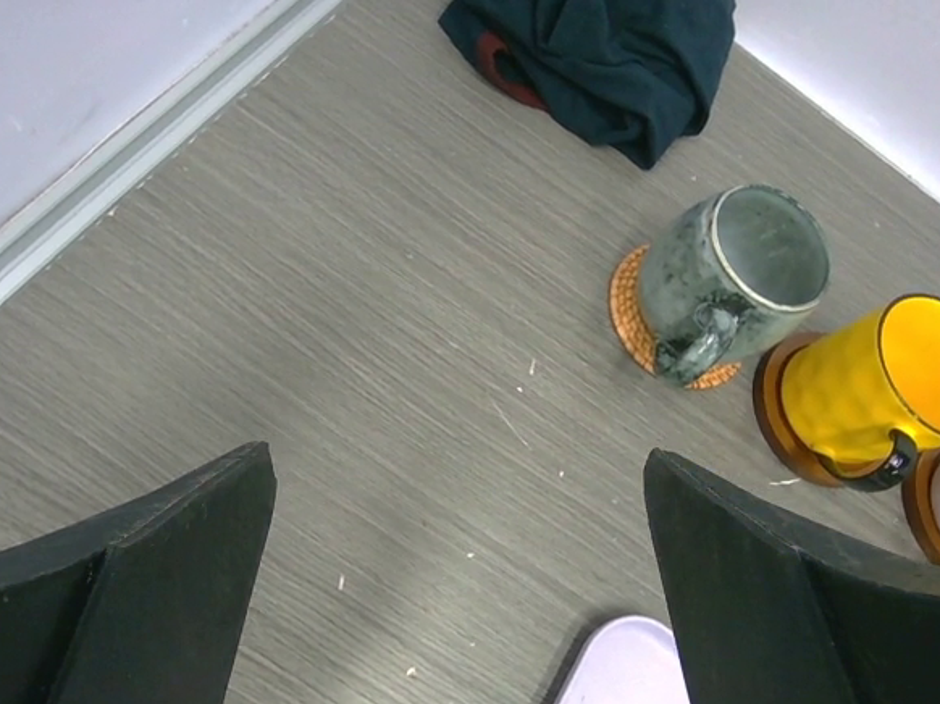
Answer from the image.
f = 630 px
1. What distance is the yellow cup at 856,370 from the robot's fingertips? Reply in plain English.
The straight-line distance between the gripper tips and the yellow cup at 856,370 is 30.5cm.
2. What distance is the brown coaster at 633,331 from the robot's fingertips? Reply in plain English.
The straight-line distance between the gripper tips and the brown coaster at 633,331 is 28.8cm.
